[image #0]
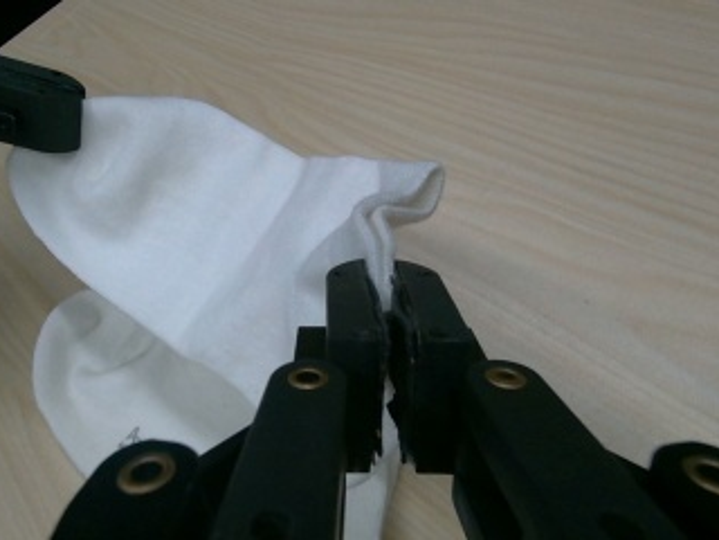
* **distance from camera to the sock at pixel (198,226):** 17 centimetres
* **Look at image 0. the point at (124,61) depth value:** 34 centimetres
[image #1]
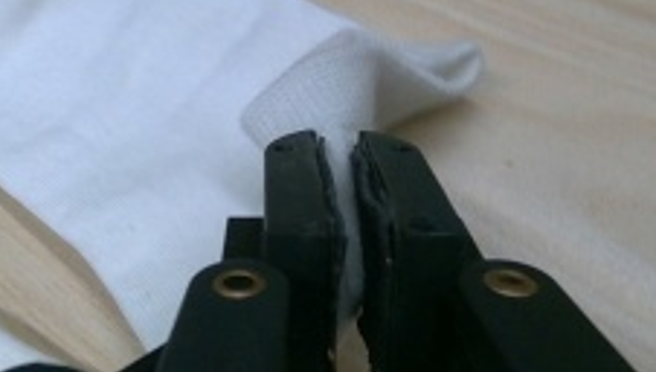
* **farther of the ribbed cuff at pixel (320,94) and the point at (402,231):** the ribbed cuff at pixel (320,94)
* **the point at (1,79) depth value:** 15 centimetres
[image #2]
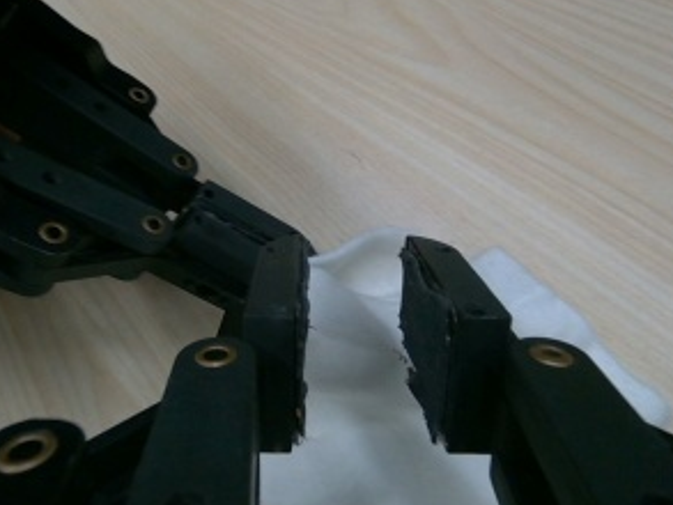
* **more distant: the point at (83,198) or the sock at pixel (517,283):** the sock at pixel (517,283)
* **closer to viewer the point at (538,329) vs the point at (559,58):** the point at (538,329)
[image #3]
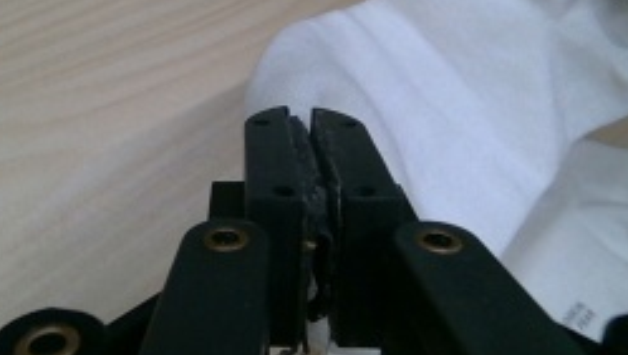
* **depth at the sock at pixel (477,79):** 17 centimetres
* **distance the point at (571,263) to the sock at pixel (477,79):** 9 centimetres
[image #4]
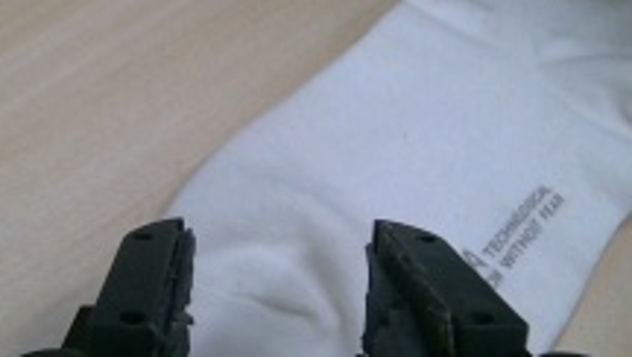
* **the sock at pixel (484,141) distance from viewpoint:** 17 centimetres
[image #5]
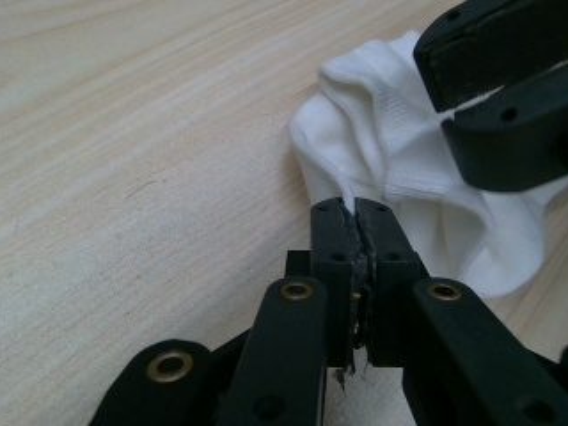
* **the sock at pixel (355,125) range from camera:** 12 centimetres
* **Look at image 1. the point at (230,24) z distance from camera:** 14 centimetres
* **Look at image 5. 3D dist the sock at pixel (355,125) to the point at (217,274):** 6 centimetres
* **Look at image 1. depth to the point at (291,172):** 8 centimetres
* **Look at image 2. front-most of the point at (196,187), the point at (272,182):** the point at (196,187)
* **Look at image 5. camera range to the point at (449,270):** 10 centimetres
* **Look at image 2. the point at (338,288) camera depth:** 14 centimetres
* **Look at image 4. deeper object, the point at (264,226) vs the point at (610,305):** the point at (610,305)
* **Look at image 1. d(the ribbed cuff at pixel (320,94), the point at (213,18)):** 5 centimetres
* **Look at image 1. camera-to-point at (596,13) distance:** 15 centimetres
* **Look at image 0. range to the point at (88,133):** 17 centimetres
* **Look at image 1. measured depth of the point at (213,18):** 14 centimetres
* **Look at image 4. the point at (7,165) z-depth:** 13 centimetres
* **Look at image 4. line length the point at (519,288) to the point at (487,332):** 8 centimetres
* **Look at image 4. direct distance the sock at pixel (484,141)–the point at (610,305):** 5 centimetres
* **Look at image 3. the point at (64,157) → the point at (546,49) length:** 16 centimetres
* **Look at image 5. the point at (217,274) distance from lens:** 11 centimetres
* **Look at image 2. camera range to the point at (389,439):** 13 centimetres
